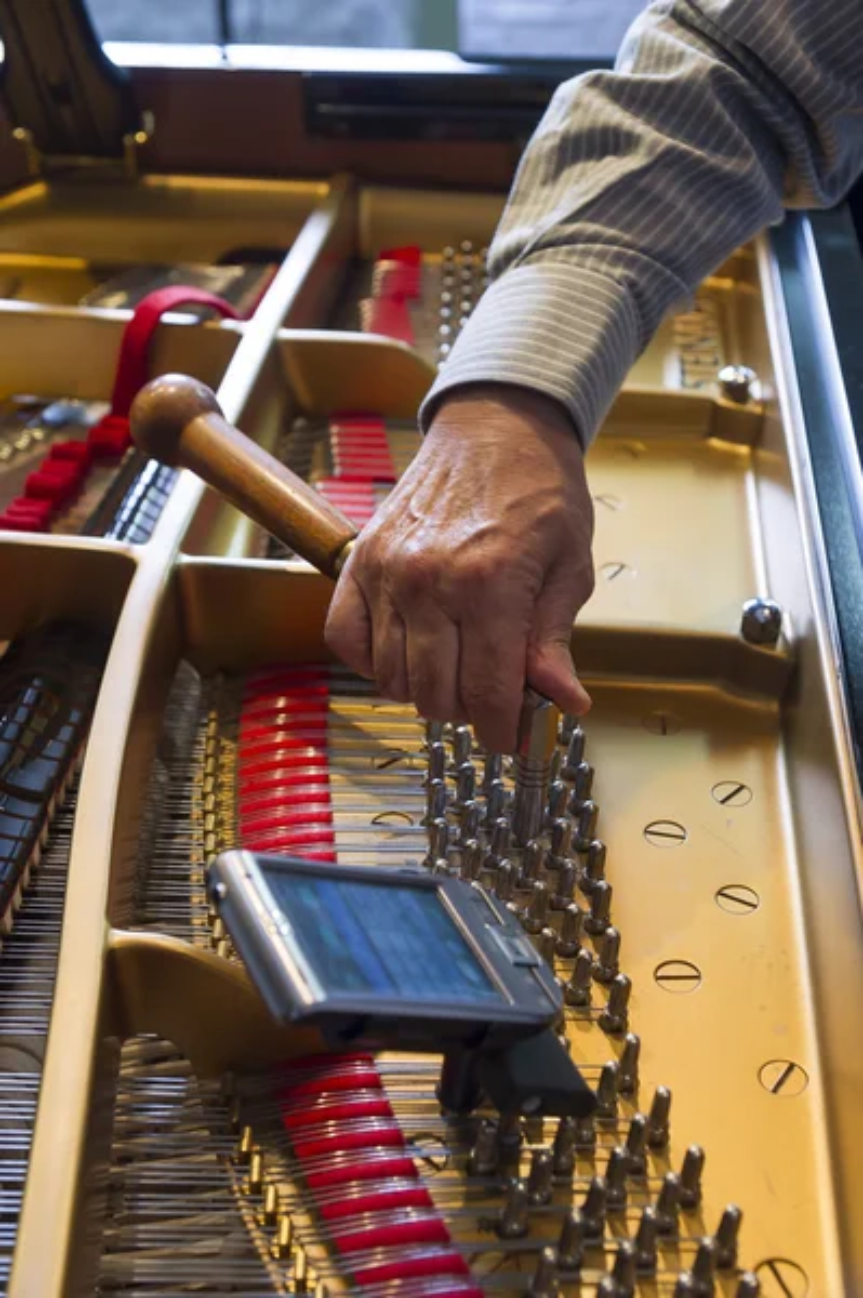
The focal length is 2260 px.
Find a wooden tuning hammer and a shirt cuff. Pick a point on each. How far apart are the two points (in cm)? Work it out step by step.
Wooden tuning hammer: pixel (239, 470), depth ≈ 108.2 cm
Shirt cuff: pixel (548, 340), depth ≈ 105.5 cm
Offset across the image ≈ 15.8 cm
Depth offset = 108.2 - 105.5 = 2.7 cm
Total distance = sqrt(offset across the image^2 + depth offset^2) = sqrt(15.8^2 + 2.7^2) = 16.0 cm
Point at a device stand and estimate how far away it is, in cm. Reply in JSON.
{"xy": [515, 1080], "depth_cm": 84.3}
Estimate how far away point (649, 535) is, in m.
1.237
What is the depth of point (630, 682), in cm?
112.8
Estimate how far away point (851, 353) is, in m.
1.216
